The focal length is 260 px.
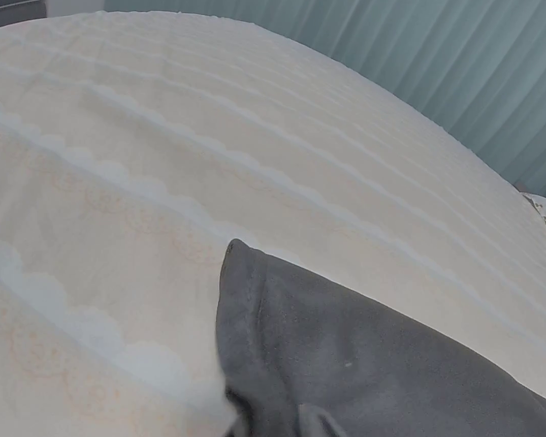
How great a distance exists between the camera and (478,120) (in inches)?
46.35

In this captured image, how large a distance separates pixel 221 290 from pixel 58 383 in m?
0.075

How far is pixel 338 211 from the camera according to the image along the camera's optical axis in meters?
0.196

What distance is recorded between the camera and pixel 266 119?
26.9 cm

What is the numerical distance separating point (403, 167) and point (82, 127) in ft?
1.154

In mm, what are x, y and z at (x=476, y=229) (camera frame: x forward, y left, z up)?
(310, -279, -4)

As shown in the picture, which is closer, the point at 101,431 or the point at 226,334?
the point at 101,431

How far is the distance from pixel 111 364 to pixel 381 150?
0.368m

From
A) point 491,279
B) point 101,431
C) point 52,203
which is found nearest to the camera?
point 101,431

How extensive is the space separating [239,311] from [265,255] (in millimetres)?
39

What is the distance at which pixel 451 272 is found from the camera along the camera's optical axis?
202 mm

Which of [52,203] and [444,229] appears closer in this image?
[52,203]

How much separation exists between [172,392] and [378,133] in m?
0.435

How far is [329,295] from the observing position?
0.126 metres

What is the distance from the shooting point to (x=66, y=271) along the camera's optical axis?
94mm

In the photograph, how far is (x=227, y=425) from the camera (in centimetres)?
7.4

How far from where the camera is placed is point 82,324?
8.2 centimetres

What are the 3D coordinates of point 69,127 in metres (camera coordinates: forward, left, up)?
(0.159, 0.142, 0.070)

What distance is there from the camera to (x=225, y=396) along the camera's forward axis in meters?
0.082

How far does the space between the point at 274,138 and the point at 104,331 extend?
206 mm

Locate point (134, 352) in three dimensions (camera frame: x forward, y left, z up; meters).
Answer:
(0.082, 0.052, -0.047)

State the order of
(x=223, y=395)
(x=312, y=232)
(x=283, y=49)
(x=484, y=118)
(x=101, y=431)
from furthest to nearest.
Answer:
(x=484, y=118) → (x=283, y=49) → (x=312, y=232) → (x=223, y=395) → (x=101, y=431)

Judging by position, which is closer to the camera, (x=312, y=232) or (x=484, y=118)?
(x=312, y=232)
